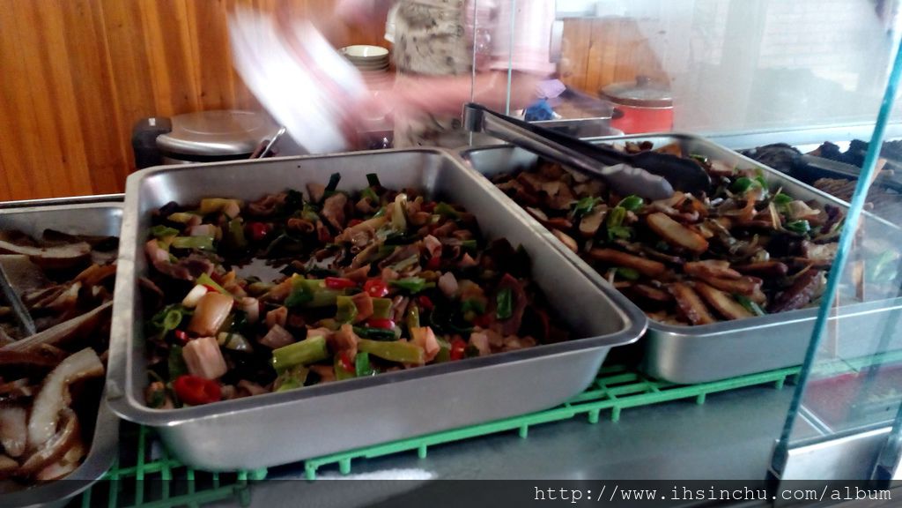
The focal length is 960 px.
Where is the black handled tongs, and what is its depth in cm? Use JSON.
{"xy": [595, 157], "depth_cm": 79.8}
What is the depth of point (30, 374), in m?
0.573
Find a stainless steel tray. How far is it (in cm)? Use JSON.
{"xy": [381, 392], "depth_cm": 52.6}
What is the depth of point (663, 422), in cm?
59.0
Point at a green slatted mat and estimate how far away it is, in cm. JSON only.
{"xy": [589, 405], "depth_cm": 58.5}
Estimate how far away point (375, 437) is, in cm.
54.2
